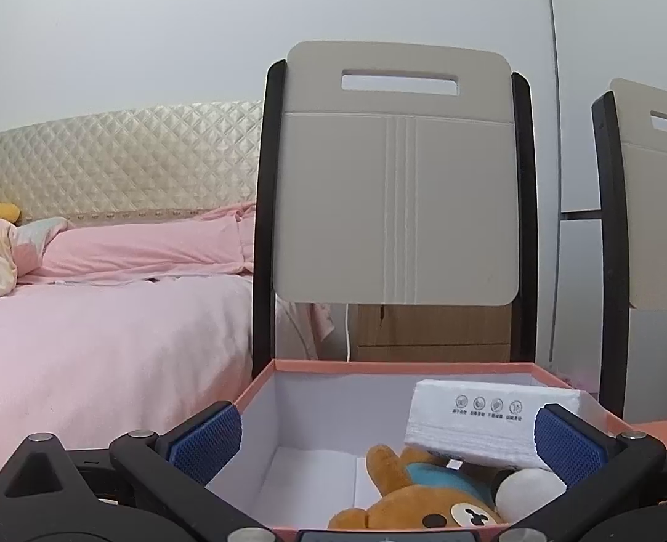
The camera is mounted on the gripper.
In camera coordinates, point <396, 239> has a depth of 53.7 centimeters.
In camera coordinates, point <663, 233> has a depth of 51.7 centimeters.
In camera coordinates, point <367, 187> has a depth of 54.1 centimeters.
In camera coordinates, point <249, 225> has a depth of 107.1 centimeters.
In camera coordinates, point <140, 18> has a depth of 139.2 centimeters.
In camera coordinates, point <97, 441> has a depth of 22.0 centimeters.
